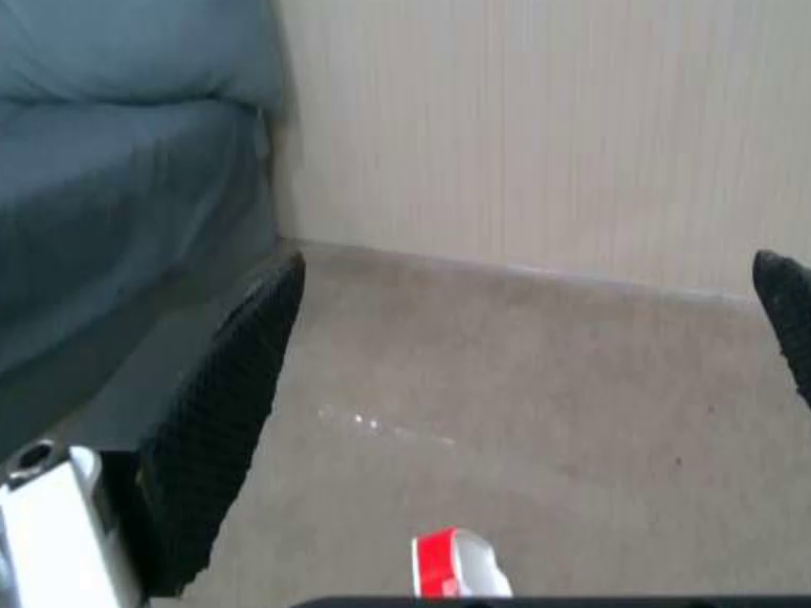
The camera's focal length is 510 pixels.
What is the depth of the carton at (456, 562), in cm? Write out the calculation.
Actual span ≈ 10.1 cm
Opposite edges: (412, 563), (497, 562)
Apparent span = sqrt((497 - 412)^2 + (563 - 562)^2) = 85 px
Distance from the camera = focal length * actual span / apparent span = 510 * 10.1 / 85 = 60.6 cm
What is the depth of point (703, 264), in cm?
102.3
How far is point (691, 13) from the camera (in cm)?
86.7
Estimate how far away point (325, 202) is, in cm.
125.2
